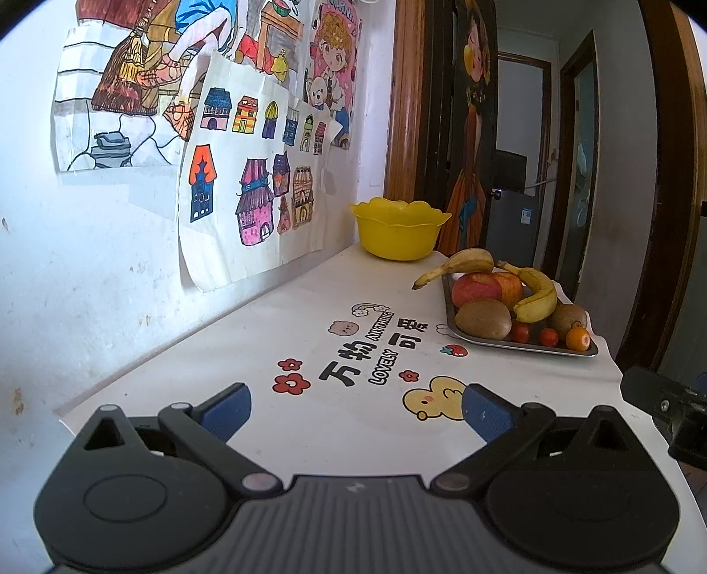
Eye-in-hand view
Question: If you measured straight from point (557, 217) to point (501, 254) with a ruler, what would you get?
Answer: 737 millimeters.

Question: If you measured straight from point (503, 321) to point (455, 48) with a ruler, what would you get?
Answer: 1105 millimeters.

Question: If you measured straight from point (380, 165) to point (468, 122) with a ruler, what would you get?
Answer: 619 millimeters.

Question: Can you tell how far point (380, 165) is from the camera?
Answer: 789 millimeters.

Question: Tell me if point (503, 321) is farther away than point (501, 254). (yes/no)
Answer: No.

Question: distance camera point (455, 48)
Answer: 932 millimeters.

